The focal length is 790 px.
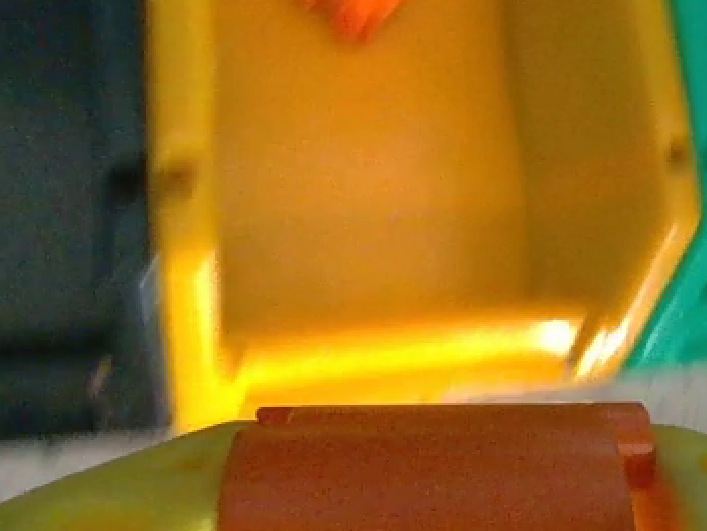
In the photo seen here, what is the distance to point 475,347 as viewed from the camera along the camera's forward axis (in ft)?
0.670

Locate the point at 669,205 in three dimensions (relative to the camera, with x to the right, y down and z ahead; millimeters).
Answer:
(74, -14, 177)

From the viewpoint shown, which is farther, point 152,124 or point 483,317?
point 483,317

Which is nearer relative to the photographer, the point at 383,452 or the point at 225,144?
the point at 383,452

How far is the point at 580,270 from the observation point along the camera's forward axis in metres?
0.217

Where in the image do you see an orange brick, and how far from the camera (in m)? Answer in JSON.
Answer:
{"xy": [440, 505], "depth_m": 0.075}

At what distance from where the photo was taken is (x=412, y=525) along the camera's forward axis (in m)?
0.074

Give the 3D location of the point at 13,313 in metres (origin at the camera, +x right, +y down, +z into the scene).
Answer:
(-0.090, 0.012, 0.223)

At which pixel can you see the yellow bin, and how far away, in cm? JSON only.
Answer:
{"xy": [177, 100], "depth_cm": 15.6}

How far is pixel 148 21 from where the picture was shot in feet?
0.517

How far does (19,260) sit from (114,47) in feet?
0.296

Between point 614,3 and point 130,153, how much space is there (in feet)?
0.395

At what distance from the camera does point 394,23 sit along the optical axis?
24.5cm

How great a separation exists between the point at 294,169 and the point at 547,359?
0.092 m

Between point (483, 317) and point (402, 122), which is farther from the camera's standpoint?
point (402, 122)

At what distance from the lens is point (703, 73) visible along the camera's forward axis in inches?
7.05

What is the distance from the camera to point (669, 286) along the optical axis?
196 millimetres

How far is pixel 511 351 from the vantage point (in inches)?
8.20

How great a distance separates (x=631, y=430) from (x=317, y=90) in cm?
17.6
